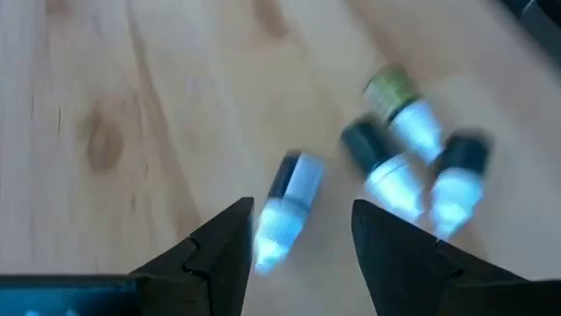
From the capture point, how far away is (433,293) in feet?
0.206

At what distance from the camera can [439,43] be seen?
18.9 cm

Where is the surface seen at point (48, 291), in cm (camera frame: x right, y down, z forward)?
(-2.5, 1.5, 3.4)

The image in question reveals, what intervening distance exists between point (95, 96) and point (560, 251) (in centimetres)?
23.5

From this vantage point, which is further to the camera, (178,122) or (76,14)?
(76,14)

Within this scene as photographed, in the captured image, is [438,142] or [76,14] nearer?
[438,142]

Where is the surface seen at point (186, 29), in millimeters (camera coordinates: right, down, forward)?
(-56, -77, 187)

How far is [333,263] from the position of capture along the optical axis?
131 millimetres

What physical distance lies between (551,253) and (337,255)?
0.312 feet

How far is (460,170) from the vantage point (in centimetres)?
13.5

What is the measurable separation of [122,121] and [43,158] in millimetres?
39

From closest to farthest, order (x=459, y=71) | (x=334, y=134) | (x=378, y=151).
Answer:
(x=378, y=151), (x=334, y=134), (x=459, y=71)

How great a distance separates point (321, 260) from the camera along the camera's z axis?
13.1 centimetres

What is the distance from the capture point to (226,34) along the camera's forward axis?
0.186 meters

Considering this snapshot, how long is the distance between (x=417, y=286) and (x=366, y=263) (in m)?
0.027

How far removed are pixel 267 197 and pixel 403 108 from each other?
0.077 meters

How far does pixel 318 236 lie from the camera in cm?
13.6

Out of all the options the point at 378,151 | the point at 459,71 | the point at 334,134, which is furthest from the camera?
the point at 459,71

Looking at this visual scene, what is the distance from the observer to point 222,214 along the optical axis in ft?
0.290

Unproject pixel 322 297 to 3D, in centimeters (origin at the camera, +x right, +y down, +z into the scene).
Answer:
(1.7, 5.6, 12.5)

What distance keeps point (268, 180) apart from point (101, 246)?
7.7 cm

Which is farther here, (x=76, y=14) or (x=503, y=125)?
(x=76, y=14)

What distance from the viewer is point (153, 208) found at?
0.139 m
